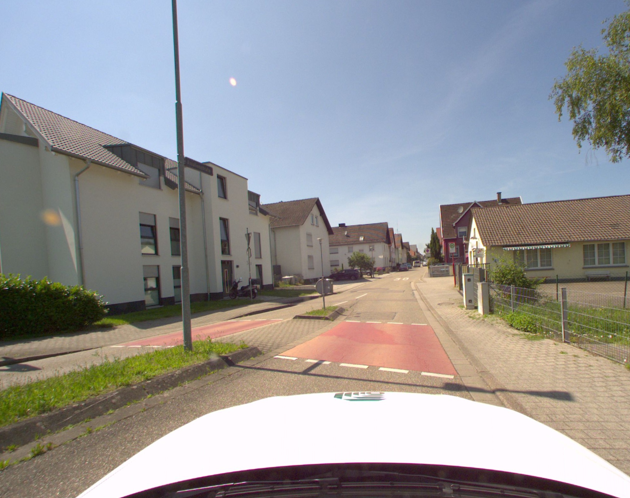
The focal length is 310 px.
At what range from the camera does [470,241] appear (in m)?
30.3

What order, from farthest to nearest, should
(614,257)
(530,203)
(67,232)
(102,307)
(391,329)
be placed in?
(530,203) → (614,257) → (67,232) → (102,307) → (391,329)

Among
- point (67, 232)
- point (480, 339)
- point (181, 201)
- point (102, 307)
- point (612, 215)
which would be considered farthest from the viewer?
point (612, 215)

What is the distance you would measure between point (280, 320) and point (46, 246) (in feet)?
44.8

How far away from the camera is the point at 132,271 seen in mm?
16992

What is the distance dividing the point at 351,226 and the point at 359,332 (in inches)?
2619

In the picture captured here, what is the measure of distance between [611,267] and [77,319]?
2952 cm

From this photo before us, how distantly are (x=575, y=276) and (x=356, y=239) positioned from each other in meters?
50.7

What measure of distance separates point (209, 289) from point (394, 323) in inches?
568

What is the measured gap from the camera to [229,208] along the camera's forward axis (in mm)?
22454

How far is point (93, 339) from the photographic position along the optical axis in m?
9.98

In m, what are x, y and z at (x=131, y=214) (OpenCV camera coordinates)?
(-9.17, -1.65, 17.41)

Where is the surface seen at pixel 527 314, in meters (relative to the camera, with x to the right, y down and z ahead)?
(5.53, 1.65, 7.29)

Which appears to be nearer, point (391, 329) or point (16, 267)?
point (391, 329)

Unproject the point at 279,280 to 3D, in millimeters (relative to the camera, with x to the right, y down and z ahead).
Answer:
(-3885, 3657, 36694)

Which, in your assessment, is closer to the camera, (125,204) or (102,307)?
(102,307)

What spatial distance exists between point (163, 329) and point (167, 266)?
862 cm

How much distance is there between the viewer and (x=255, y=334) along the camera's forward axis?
842 cm

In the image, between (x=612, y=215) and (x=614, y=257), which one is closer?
(x=614, y=257)

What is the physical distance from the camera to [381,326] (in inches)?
346

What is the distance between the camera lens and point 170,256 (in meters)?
19.3

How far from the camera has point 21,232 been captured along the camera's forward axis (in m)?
16.9

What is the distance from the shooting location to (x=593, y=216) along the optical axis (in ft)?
70.5
